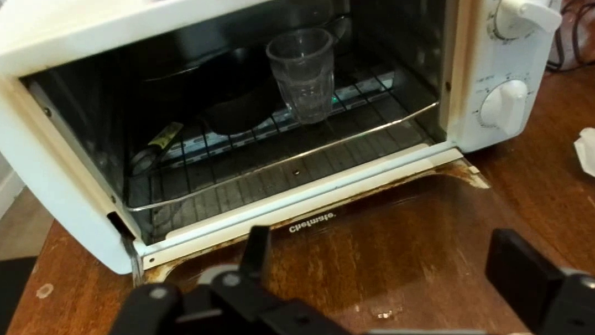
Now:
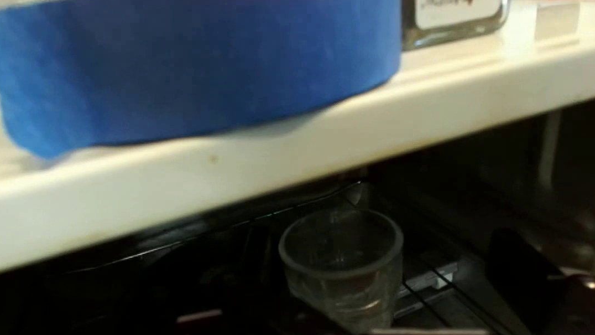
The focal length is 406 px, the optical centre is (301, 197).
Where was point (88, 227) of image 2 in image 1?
[181, 19]
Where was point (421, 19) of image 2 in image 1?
out of view
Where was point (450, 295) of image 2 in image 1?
[389, 96]
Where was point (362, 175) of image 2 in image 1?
[346, 11]
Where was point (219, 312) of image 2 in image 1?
on the gripper
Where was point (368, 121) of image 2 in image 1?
out of view
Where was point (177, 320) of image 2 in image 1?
on the gripper
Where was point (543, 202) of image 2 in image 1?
[423, 23]
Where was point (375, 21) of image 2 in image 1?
out of view
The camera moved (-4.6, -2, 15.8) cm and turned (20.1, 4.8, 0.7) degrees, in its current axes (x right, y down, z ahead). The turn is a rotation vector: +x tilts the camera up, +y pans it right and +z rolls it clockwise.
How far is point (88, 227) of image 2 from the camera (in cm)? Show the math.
In image 1: (181, 19)
Lens distortion: small
Without the rotation = (181, 19) rotated by (-20.1, -4.8, -0.7) degrees = (153, 171)
Parallax in x = 153 - 88 = 65 px
Pixels from centre = 153 - 301 = -148 px
Depth = (focal length * move right - pixels from centre * move ahead) / parallax = (406 * (-4.6) - (-148) * 15.8) / 65 = (-1867.6 - (-2338.4)) / 65 = 470.8 / 65 = 7.2 cm
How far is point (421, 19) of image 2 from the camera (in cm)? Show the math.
In image 1: out of view, so can't triangulate
Depth: about 12.1 cm
